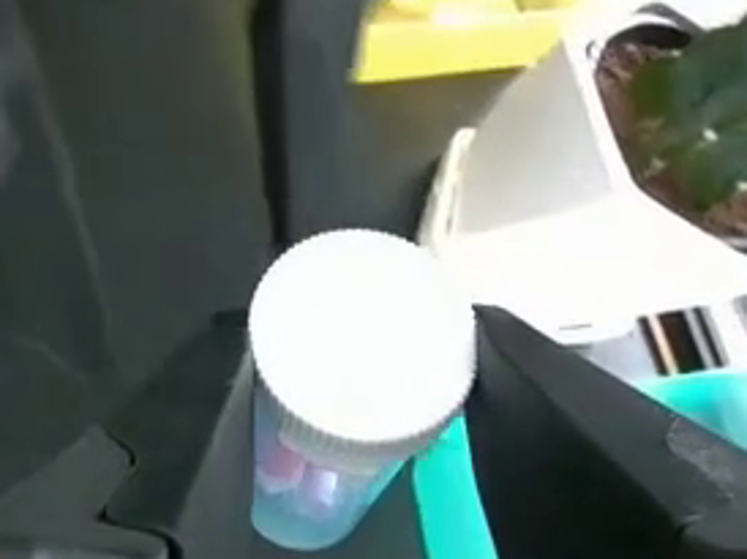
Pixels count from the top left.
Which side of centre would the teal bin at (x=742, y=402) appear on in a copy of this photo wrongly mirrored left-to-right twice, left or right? Right.
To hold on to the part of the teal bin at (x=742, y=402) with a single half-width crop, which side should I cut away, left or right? Left.
